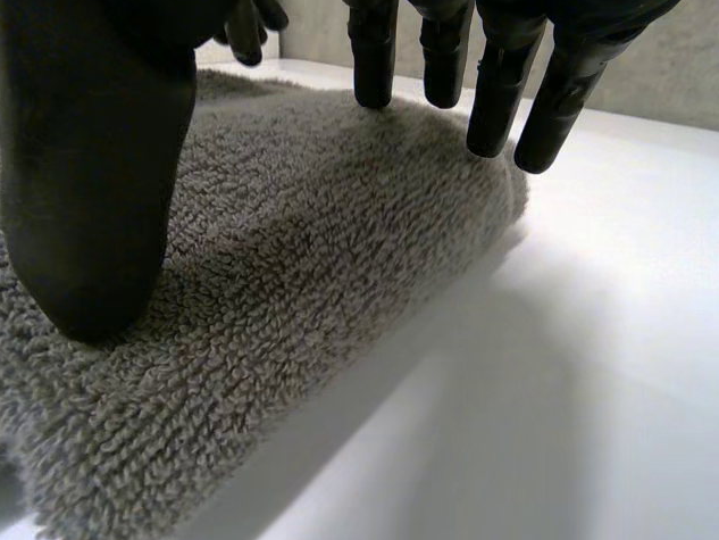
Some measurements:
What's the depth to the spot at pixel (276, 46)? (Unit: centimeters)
89 cm
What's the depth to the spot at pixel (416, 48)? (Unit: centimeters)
73 cm
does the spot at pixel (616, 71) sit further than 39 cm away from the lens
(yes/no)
Yes
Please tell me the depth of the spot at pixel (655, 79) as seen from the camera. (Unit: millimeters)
548 mm
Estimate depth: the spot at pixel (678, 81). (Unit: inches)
21 in
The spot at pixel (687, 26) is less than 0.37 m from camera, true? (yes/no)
No
